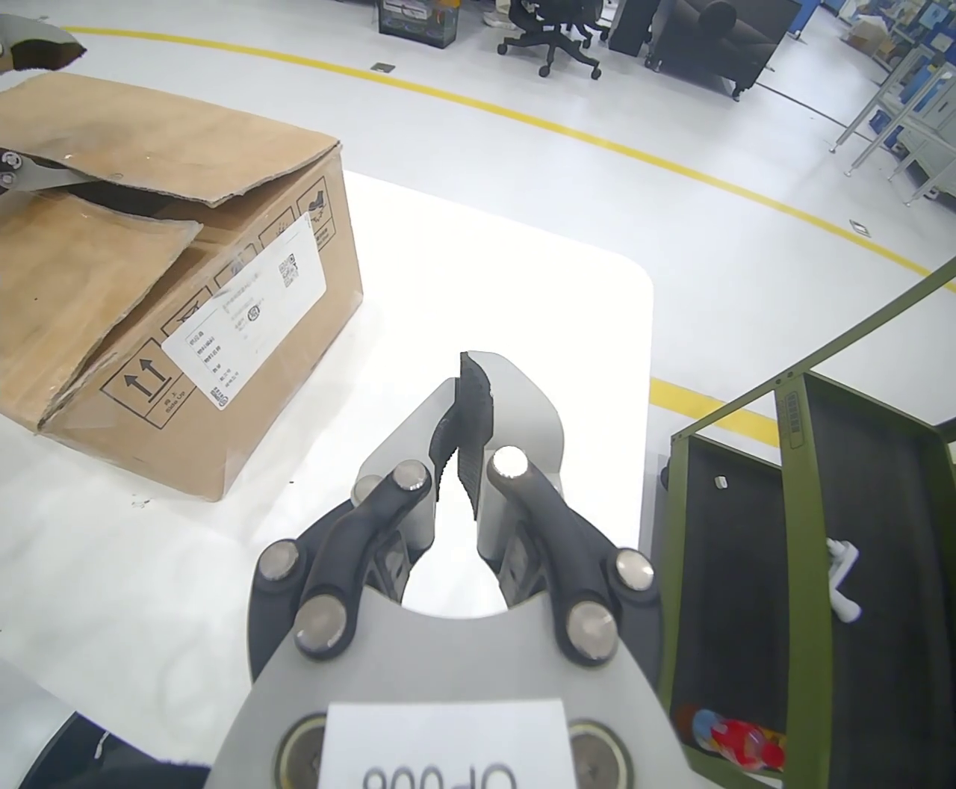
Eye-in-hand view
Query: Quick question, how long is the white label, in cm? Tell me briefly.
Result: close to 12.6 cm
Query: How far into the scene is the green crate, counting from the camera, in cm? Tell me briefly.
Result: I'd say 46.5 cm.
